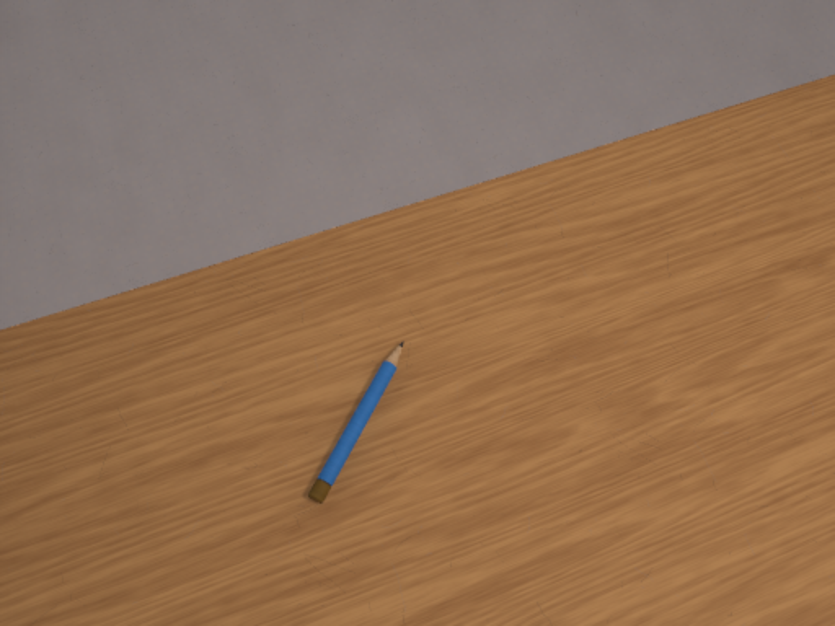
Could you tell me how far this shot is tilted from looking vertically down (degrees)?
29 degrees.

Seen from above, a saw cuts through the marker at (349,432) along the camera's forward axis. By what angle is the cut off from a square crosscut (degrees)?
64 degrees.

